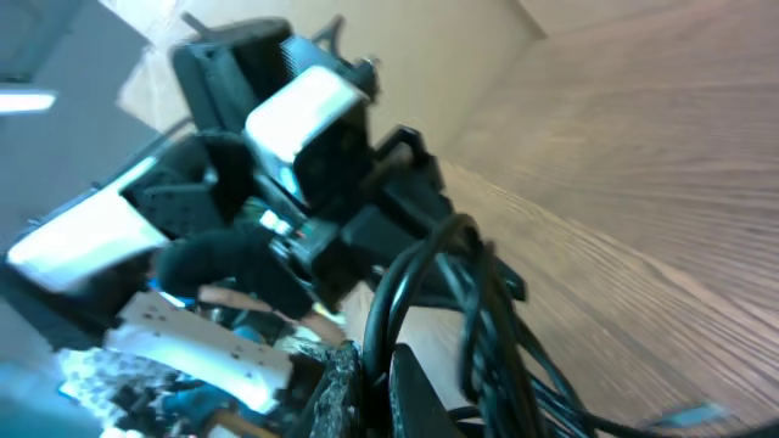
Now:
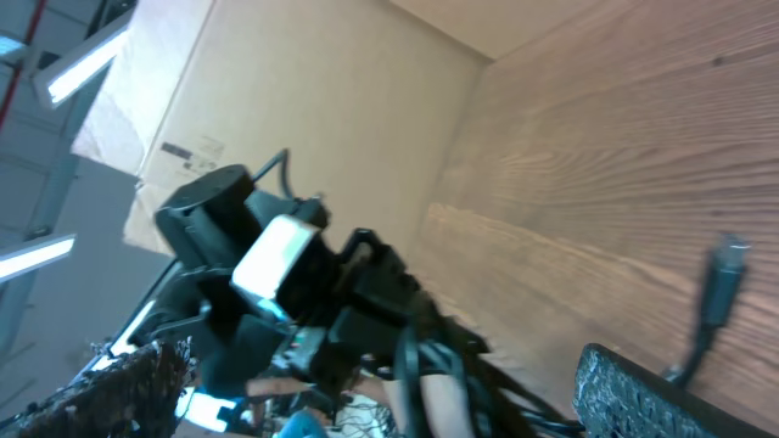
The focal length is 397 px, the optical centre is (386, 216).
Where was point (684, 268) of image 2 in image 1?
[700, 273]
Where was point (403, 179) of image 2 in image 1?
[419, 129]
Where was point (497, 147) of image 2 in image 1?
[527, 121]
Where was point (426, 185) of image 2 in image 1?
[439, 142]
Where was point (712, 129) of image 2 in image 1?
[774, 150]
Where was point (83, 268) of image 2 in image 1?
[58, 129]
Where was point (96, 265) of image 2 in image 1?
[72, 131]
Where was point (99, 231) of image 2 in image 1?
[83, 97]
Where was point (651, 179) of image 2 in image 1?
[690, 185]
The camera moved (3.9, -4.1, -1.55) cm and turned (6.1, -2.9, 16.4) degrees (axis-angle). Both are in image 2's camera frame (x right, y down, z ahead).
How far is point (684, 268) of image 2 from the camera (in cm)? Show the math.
In image 1: (700, 273)
Lens distortion: small
Without the rotation = (700, 273) rotated by (-6.1, 2.9, -16.4) degrees = (747, 220)
Parallax in x = 747 - 684 = 63 px
Pixels from centre = 747 - 386 = 361 px
Depth = (focal length * move right - pixels from centre * move ahead) / parallax = (397 * 3.9 - 361 * (-1.55)) / 63 = (1548.3 - (-559.55)) / 63 = 2107.85 / 63 = 33.5 cm
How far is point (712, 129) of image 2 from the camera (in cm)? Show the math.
In image 1: (774, 150)
Lens distortion: small
Without the rotation = (774, 150) rotated by (-6.1, 2.9, -16.4) degrees = (774, 78)
Parallax in x = 774 - 712 = 62 px
Pixels from centre = 774 - 386 = 388 px
Depth = (focal length * move right - pixels from centre * move ahead) / parallax = (397 * 3.9 - 388 * (-1.55)) / 62 = (1548.3 - (-601.4)) / 62 = 2149.7 / 62 = 34.7 cm
